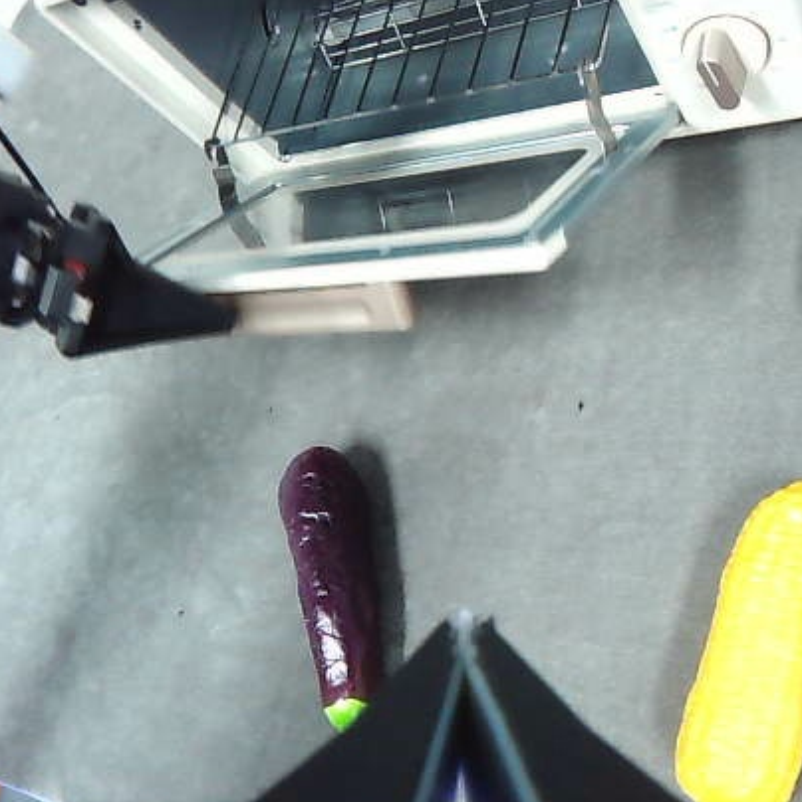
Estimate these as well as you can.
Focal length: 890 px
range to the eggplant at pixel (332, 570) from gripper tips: 33.1 cm.
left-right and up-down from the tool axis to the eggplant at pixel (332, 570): Left: 7.1 cm and down: 14.1 cm.
